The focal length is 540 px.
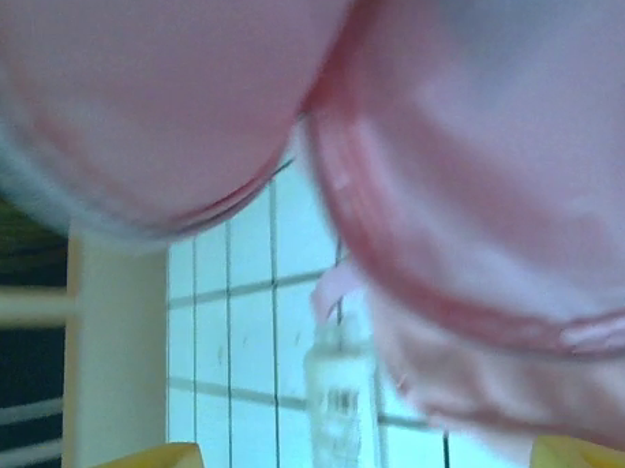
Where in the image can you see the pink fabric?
(557, 141)

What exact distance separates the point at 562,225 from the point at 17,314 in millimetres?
722

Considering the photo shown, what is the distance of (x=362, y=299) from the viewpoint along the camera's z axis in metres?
0.36

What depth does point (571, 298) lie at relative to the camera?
0.602 ft

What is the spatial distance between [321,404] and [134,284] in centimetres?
47.1

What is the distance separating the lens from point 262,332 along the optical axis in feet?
1.59

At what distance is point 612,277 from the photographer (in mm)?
174

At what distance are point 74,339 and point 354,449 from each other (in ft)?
1.74

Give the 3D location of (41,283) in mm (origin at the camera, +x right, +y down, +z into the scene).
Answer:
(-360, 66, 740)

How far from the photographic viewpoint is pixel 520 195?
0.641 feet

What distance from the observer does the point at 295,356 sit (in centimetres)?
43.3

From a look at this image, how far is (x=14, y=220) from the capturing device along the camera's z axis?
739 mm

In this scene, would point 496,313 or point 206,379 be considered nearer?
point 496,313

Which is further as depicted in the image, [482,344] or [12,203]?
[12,203]

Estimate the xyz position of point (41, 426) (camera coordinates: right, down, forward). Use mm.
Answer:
(-351, 251, 708)

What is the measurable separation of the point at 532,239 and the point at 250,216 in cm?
36.1

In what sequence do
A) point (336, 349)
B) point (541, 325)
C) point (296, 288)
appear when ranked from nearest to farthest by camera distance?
1. point (541, 325)
2. point (336, 349)
3. point (296, 288)

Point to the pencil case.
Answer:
(530, 141)

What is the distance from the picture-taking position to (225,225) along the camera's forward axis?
572mm
